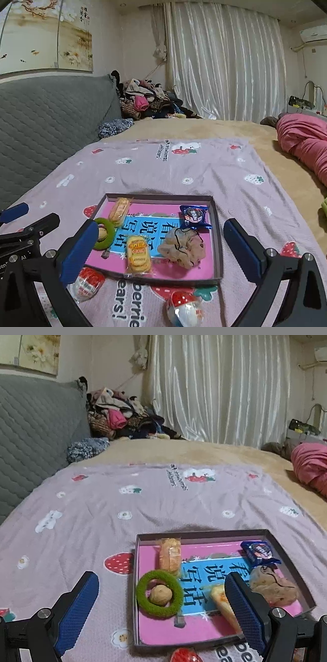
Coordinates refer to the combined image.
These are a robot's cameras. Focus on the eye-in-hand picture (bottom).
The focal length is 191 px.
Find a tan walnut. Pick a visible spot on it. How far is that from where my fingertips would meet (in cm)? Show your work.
Where the fingertips would meet: at (163, 572), depth ≈ 13.1 cm
Tan walnut: at (161, 594), depth ≈ 27.4 cm
Forward = object depth - fingertip depth = 27.4 - 13.1 = 14.3 cm
Right of the fingertips ≈ -0.3 cm
Down from the fingertips ≈ 7.4 cm
Distance = sqrt(forward^2 + right^2 + down^2) = sqrt(14.3^2 + (-0.3)^2 + 7.4^2) = 16.1 cm
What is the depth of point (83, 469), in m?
0.768
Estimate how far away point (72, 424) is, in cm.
104.9
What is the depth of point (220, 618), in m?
0.260
